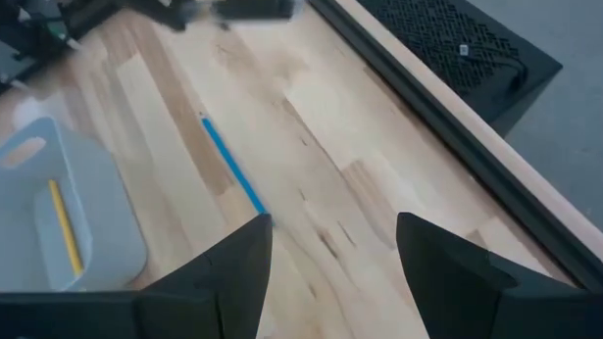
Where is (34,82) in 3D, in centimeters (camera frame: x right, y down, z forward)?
(-41.5, -13.5, 49.1)

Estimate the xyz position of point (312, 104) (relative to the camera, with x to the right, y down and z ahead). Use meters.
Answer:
(0.012, -0.073, 0.357)

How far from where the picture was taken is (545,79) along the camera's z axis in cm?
57.0

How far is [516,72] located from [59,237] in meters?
0.77

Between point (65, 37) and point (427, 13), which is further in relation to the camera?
point (427, 13)

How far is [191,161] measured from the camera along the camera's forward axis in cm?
37.3

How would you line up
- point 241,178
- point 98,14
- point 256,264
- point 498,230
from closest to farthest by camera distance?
point 256,264, point 498,230, point 241,178, point 98,14

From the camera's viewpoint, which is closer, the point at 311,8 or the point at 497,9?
the point at 311,8

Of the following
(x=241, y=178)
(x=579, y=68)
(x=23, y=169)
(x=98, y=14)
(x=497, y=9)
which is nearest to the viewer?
(x=241, y=178)

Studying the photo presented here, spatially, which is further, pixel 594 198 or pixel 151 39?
pixel 594 198

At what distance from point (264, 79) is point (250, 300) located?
0.34 m

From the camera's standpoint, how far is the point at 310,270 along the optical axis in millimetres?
300

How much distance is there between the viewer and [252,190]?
34.1 cm

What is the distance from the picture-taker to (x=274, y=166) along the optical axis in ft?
1.13

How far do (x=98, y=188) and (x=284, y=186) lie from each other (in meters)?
0.20

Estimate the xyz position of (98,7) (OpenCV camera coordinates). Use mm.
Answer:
(-316, -253, 491)

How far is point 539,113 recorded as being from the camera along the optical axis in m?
1.10

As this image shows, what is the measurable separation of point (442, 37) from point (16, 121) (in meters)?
0.77

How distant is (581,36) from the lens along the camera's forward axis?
3.789 feet

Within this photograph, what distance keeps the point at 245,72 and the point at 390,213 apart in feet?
0.80

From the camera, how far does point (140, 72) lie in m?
0.44

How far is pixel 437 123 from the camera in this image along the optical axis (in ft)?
0.99
